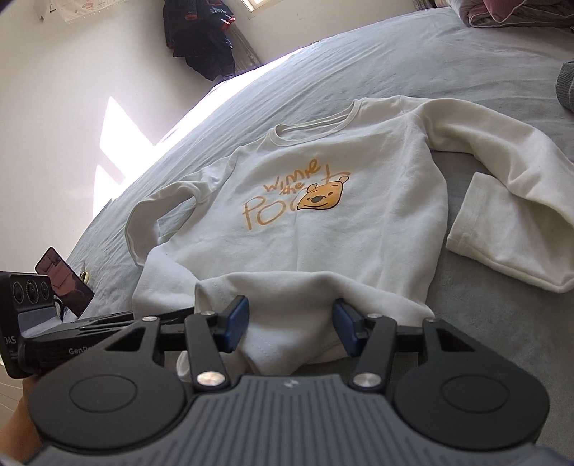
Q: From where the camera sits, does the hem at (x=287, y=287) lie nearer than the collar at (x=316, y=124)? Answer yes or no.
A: yes
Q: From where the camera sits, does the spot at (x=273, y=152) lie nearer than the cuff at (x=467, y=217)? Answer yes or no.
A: no
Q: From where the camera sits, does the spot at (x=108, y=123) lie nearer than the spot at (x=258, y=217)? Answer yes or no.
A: no
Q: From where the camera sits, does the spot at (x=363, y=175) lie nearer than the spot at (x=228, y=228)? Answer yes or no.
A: yes
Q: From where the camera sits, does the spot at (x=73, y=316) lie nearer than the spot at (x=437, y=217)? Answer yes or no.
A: no
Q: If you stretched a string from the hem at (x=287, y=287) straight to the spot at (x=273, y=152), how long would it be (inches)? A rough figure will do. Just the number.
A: 10
